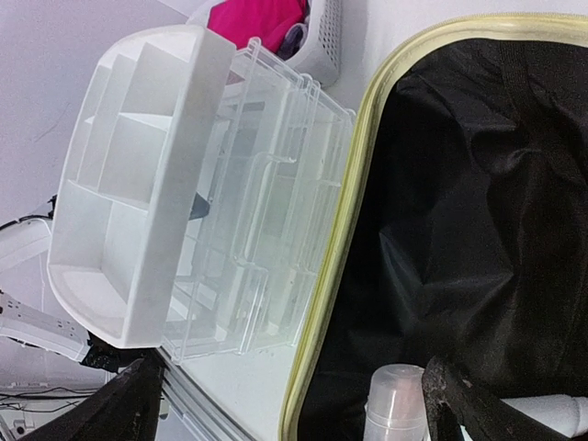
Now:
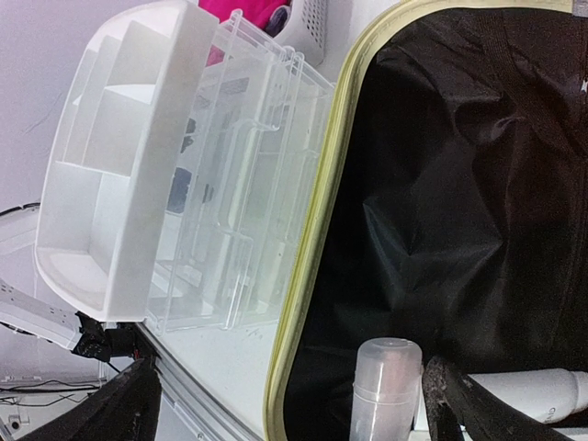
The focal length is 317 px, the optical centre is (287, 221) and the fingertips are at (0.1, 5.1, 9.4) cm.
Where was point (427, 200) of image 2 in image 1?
[442, 230]
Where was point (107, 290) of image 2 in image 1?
[126, 320]
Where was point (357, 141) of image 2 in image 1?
[375, 172]
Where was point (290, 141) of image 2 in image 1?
[305, 168]
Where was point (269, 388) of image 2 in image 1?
[285, 412]
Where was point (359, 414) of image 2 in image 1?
[371, 438]
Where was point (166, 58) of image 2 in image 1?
[183, 89]
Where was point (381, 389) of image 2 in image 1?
[392, 415]
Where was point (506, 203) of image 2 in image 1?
[519, 235]
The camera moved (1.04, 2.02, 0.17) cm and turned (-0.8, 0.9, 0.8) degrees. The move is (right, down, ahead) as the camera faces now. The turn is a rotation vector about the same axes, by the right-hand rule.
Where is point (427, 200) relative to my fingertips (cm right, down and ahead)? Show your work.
In image 1: (442, 230)
Lens distortion: too large to triangulate
Estimated depth: about 25.0 cm
Right of the camera: about 11.9 cm
Down from the camera: about -1.8 cm
From the fingertips = (right, down, depth) - fingertips = (11.9, -1.8, 25.0) - (0.1, 5.1, 9.4) = (11.8, -6.9, 15.6) cm
Between the fingers? no
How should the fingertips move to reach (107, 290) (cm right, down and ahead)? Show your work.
In image 1: (126, 320)
Lens distortion: too large to triangulate
Estimated depth: about 18.3 cm
Right of the camera: about -11.9 cm
Down from the camera: about 4.6 cm
From the fingertips = (right, down, depth) - fingertips = (-11.9, 4.6, 18.3) - (0.1, 5.1, 9.4) = (-12.0, -0.5, 8.9) cm
Between the fingers? no
